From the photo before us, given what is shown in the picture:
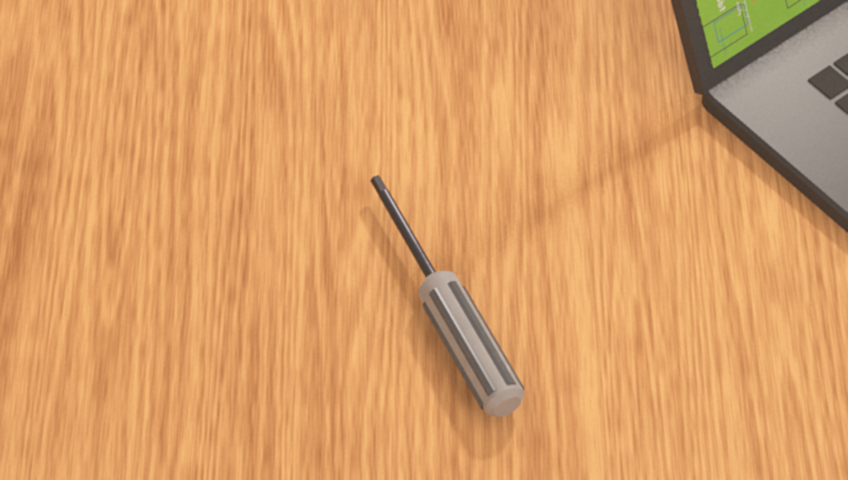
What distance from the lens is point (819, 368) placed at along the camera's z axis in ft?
3.605

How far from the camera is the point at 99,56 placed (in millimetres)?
1189

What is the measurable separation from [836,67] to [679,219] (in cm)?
12.7

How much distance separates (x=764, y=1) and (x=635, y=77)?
76 mm

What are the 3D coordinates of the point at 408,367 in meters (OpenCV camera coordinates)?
(-0.007, 0.059, 1.084)

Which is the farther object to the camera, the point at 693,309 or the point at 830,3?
the point at 830,3

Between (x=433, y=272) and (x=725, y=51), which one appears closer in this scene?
(x=433, y=272)

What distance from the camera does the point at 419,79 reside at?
1193 mm

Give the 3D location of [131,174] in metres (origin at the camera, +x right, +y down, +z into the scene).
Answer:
(-0.142, -0.032, 1.144)

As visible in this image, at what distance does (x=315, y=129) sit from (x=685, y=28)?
0.191m

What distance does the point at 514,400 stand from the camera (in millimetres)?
1060

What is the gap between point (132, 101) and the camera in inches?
46.14

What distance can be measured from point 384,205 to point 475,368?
0.107 m

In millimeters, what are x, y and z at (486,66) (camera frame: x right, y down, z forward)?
(32, -89, 1201)

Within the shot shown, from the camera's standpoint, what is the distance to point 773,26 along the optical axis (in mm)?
1201

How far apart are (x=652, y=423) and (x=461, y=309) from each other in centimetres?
10.2

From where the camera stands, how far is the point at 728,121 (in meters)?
1.179

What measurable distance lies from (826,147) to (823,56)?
2.41 inches

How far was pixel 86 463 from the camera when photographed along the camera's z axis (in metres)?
1.042

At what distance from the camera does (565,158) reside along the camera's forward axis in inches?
45.95
